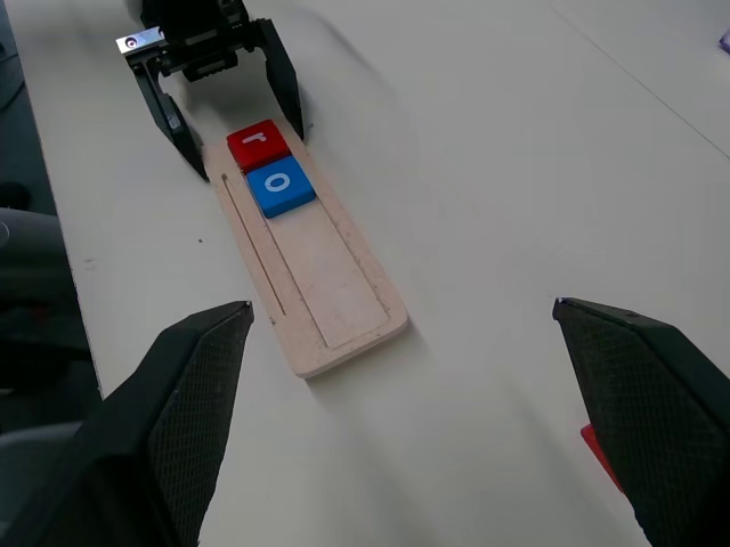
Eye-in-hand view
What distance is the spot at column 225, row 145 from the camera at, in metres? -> About 0.280 m
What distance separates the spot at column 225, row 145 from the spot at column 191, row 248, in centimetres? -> About 7.2 cm
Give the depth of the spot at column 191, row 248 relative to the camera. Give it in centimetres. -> About 25.3 cm
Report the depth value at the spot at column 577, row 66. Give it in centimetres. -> About 32.2 cm
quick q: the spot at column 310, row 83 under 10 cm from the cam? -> No
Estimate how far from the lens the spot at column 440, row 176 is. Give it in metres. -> About 0.275 m
